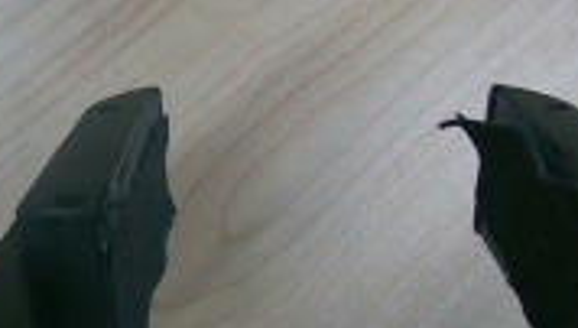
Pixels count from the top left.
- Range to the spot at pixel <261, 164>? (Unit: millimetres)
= 162
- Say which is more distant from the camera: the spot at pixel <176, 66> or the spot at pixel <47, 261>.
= spot at pixel <176, 66>
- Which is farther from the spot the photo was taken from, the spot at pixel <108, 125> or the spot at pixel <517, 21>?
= spot at pixel <517, 21>
